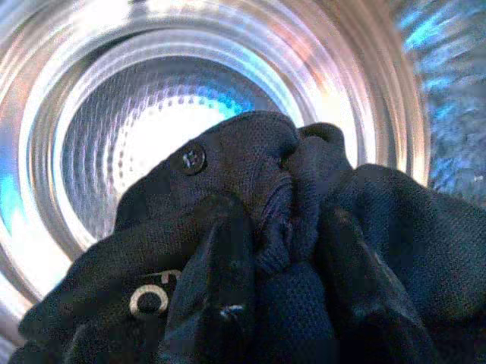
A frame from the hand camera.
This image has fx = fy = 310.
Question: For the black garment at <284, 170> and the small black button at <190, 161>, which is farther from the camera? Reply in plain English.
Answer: Comparing the small black button at <190, 161> and the black garment at <284, 170>, the more distant object is the small black button.

